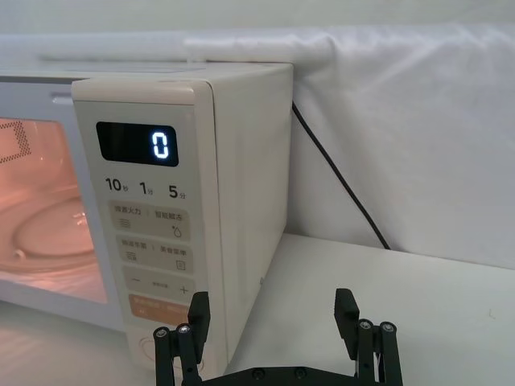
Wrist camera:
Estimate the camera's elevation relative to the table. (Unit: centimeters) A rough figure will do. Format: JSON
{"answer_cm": 26}
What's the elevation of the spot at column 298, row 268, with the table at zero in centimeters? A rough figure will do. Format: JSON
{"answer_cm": 0}
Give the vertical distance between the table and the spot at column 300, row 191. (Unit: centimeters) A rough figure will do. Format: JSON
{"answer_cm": 7}
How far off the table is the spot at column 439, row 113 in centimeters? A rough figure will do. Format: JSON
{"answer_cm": 20}
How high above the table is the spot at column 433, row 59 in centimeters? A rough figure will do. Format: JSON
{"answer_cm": 26}
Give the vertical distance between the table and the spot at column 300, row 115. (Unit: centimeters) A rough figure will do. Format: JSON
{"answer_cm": 19}
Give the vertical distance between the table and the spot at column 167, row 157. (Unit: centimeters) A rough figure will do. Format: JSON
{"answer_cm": 21}
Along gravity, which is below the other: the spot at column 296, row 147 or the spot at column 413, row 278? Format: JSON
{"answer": "spot at column 413, row 278"}
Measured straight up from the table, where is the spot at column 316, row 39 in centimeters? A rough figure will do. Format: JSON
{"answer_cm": 28}
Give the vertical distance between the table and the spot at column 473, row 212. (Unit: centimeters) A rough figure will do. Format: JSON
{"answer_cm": 8}
